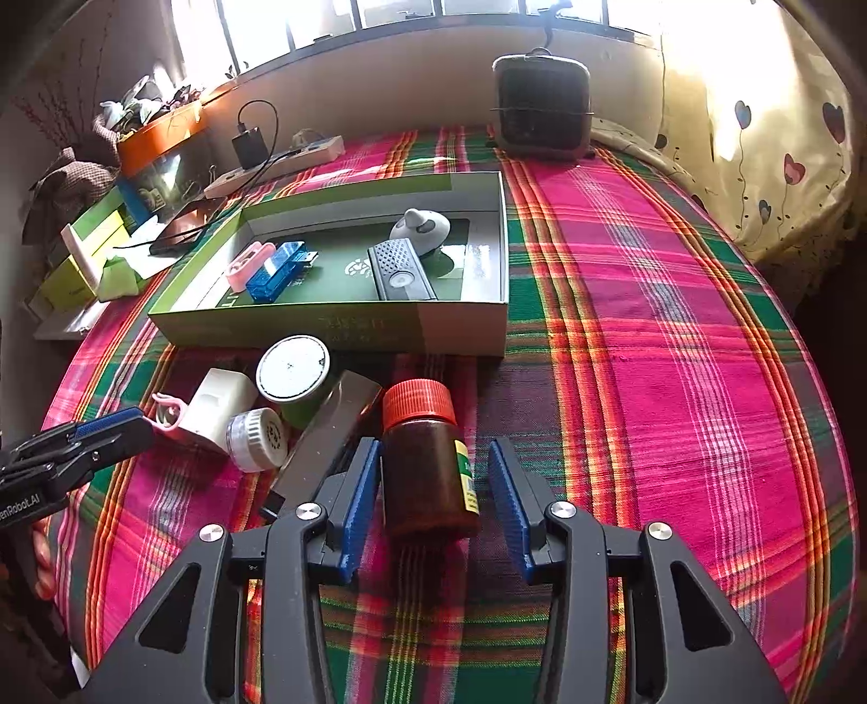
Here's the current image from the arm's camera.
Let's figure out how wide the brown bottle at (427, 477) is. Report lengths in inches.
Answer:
Around 1.1 in
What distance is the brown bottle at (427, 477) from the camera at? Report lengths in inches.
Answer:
Around 3.9 in
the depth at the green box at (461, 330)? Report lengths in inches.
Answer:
Around 5.8 in
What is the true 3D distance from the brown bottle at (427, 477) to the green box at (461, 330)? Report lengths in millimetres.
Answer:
Around 70 mm
